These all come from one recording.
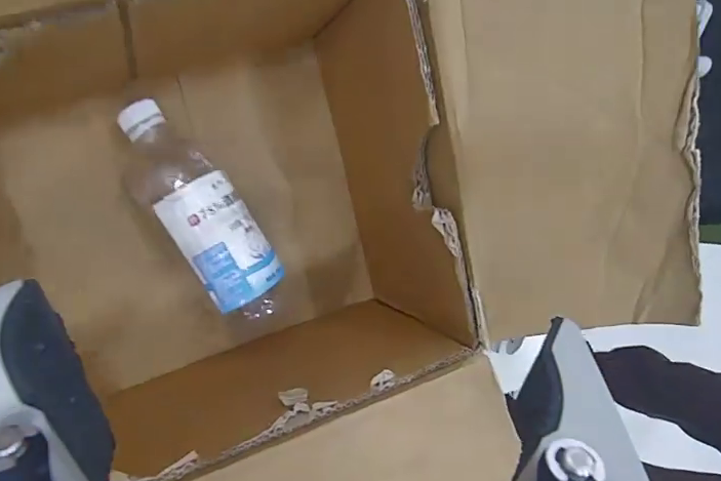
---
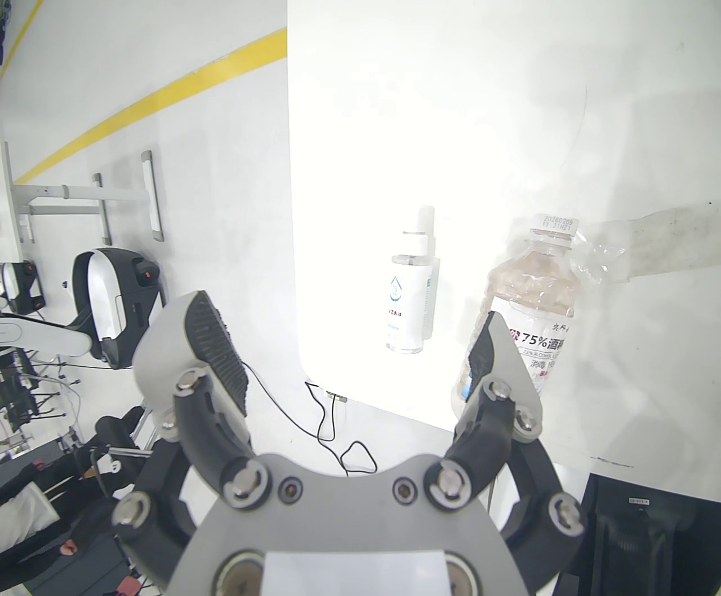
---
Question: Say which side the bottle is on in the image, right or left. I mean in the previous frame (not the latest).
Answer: left

